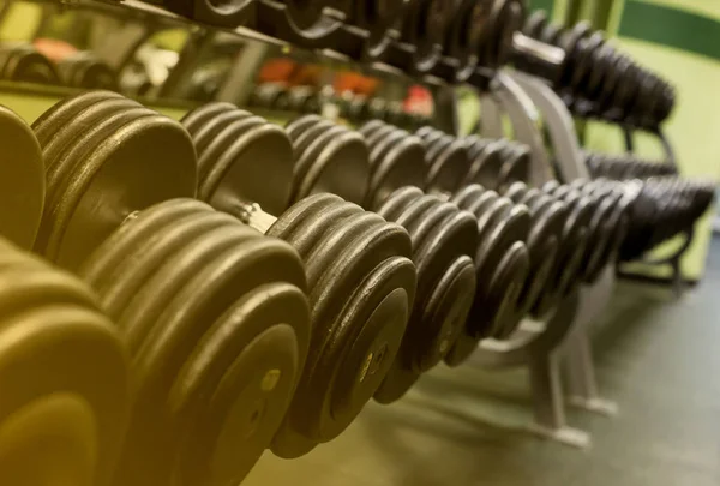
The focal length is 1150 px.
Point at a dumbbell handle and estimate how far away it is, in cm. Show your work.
Pixel: (538, 57)
Edge pixels: (513, 40), (561, 71)
Apparent size = √((561 - 513)² + (71 - 40)²) = 57 px
True size ≈ 12.3 cm
Depth = focal length × true size / apparent size = 1150 × 12.3 / 57 = 248.2 cm
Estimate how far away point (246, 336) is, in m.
1.244
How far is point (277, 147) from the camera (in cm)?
149.6
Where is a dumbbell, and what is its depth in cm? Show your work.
Pixel: (329, 257)
Edge pixels: (247, 113), (367, 399)
Apparent size = √((367 - 247)² + (399 - 113)²) = 310 px
True size ≈ 37.4 cm
Depth = focal length × true size / apparent size = 1150 × 37.4 / 310 = 138.7 cm
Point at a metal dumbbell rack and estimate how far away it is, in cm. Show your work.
Pixel: (579, 306)
Edge pixels: (528, 76), (568, 443)
Apparent size = √((568 - 528)² + (443 - 76)²) = 369 px
True size ≈ 75.4 cm
Depth = focal length × true size / apparent size = 1150 × 75.4 / 369 = 235.0 cm
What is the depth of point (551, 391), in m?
2.367
